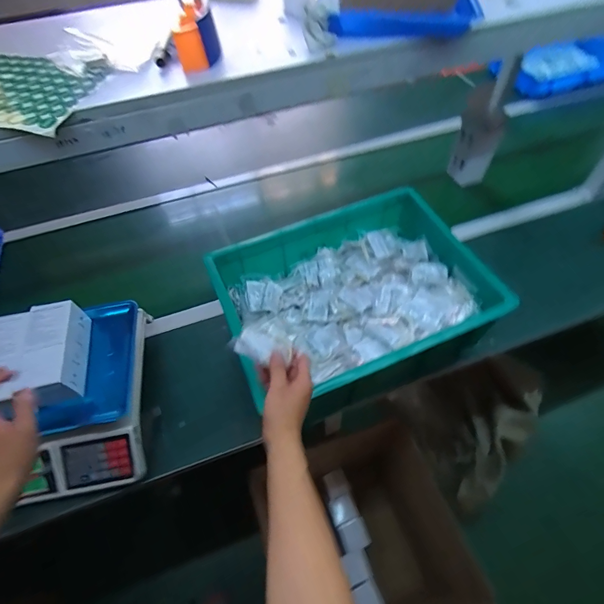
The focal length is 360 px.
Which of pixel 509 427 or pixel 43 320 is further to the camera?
pixel 509 427

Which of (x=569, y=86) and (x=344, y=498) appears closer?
(x=344, y=498)

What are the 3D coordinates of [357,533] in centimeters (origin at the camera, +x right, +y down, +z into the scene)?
(16.9, 69.9, 110.0)

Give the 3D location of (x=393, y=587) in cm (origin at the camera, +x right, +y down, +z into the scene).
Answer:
(26.8, 83.6, 106.7)

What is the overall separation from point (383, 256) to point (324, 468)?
68.5 centimetres

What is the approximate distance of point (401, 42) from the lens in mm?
555

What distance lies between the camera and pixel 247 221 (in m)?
1.279

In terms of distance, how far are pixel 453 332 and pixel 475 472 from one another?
0.715m

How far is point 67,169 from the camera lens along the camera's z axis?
48.70 inches

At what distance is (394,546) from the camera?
113.5 cm

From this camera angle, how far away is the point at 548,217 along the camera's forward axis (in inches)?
40.06

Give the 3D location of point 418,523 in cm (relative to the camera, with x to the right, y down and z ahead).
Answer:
(36.1, 68.9, 113.5)

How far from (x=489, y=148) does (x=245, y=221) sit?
786 millimetres

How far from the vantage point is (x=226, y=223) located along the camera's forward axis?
125.2 cm

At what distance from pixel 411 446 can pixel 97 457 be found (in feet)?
3.256

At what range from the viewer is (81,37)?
55.2 centimetres

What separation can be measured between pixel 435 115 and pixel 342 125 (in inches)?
15.55

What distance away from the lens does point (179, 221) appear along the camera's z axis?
1.183 m

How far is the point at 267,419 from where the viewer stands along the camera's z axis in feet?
1.488

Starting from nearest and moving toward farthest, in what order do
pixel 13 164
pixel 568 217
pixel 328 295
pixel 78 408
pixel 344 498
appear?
pixel 13 164
pixel 78 408
pixel 328 295
pixel 568 217
pixel 344 498

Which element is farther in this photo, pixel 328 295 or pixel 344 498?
pixel 344 498

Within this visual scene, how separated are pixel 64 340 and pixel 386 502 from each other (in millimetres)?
1088

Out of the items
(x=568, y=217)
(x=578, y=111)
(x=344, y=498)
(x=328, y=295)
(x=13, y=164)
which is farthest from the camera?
(x=578, y=111)
